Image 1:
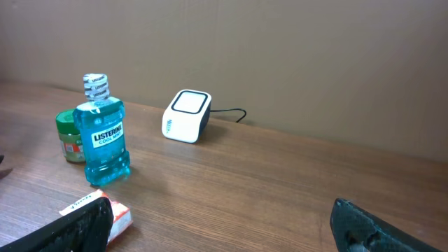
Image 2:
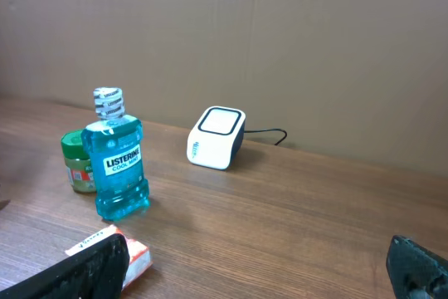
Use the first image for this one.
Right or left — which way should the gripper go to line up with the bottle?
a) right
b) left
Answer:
b
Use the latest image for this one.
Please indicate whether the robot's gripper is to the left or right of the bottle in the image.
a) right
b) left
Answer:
a
